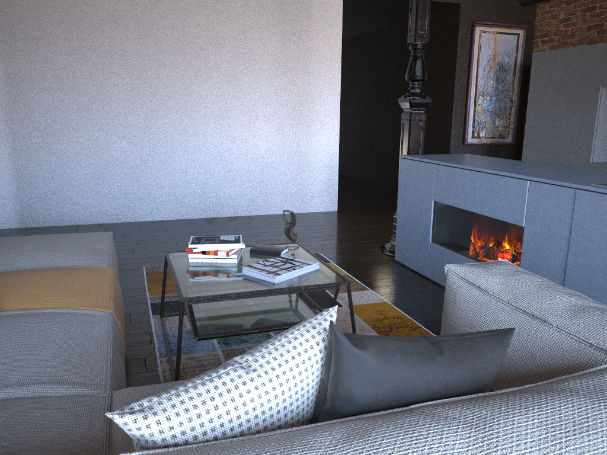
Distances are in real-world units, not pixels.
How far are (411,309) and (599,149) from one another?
321 cm

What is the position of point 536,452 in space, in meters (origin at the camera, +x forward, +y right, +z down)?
(0.82, 0.36, 0.35)

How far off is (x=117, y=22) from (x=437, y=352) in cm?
506

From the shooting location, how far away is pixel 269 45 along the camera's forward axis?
5591 millimetres

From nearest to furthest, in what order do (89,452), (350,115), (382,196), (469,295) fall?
(89,452) → (469,295) → (382,196) → (350,115)

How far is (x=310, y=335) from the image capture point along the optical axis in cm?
104

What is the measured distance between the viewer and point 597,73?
4975 millimetres

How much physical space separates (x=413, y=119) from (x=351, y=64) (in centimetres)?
541

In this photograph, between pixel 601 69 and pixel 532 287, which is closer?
pixel 532 287

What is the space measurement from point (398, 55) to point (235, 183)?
137 inches

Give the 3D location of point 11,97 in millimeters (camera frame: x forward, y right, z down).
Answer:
(4927, -2736, -1251)

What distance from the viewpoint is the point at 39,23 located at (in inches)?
192

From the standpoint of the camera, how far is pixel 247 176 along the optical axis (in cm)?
582

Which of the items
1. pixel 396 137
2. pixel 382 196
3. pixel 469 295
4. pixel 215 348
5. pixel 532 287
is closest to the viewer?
pixel 532 287

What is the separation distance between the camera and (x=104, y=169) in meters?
5.33

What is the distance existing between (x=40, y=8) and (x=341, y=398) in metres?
5.18

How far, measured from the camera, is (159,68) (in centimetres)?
529

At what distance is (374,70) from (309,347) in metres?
7.95

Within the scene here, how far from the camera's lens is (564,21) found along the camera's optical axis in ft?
20.2

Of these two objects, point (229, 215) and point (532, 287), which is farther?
point (229, 215)

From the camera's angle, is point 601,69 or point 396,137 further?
point 396,137

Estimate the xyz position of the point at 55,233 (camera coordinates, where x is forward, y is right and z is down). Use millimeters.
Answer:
(4992, -2356, 21)

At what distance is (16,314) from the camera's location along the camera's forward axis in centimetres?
196
